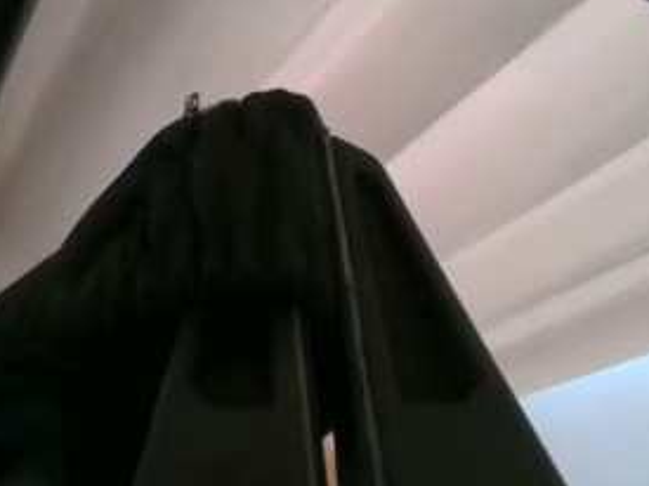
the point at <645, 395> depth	107.3 cm
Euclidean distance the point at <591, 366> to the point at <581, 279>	25.3 cm
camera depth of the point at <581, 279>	94.9 cm
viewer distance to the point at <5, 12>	21.3 cm
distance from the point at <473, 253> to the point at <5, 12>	71.2 cm
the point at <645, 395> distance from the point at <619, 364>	5.5 cm
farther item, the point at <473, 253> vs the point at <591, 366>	the point at <591, 366>
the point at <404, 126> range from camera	66.0 cm
